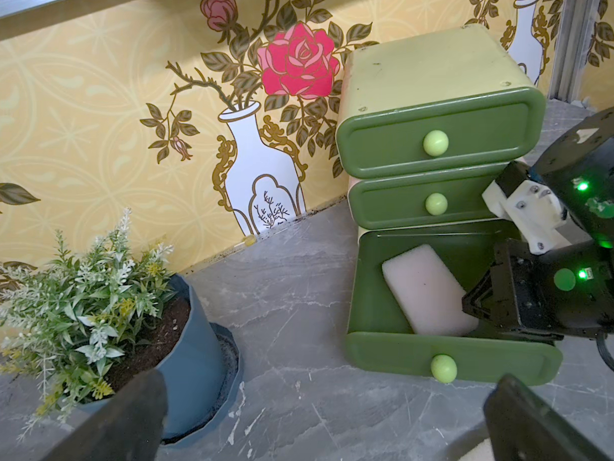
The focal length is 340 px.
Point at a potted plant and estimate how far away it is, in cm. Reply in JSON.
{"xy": [107, 318], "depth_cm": 28.1}
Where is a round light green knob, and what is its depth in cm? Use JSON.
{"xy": [436, 139], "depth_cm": 30.5}
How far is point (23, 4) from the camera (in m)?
0.34
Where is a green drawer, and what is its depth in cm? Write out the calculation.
Location: (386, 202)
Edges: (426, 172), (432, 223)
Span in pixels = sqrt((432 - 426)^2 + (223 - 172)^2) = 51 px
True span: about 5.5 cm
Distance = focal length * true span / span in pixels = 340 * 5.5 / 51 = 36.7 cm
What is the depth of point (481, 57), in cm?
34.2
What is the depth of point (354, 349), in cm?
33.4
